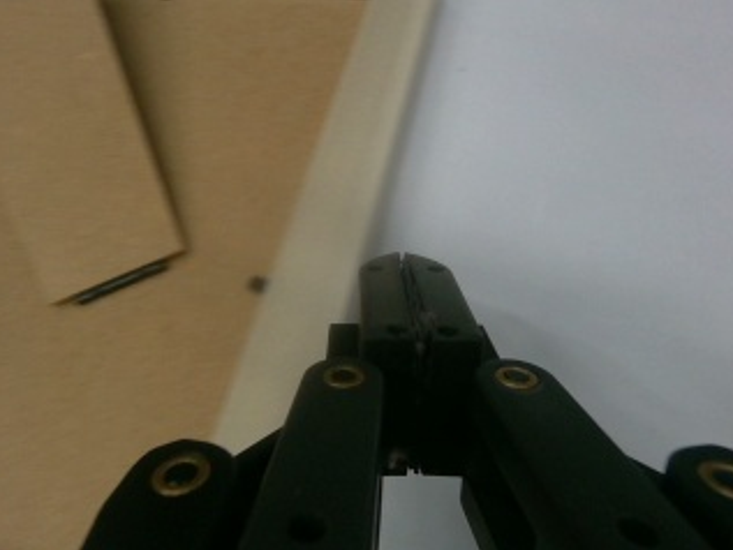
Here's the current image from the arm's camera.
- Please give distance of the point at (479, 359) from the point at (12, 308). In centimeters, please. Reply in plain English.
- About 15.4 centimetres apart.
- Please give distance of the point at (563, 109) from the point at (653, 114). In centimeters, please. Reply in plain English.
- About 2.9 centimetres apart.
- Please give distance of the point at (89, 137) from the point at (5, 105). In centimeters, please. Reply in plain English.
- About 3.4 centimetres apart.
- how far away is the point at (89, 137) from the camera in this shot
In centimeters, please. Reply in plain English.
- Around 16.9 centimetres.
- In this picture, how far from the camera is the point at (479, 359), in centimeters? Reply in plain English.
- I'd say 7.9 centimetres.
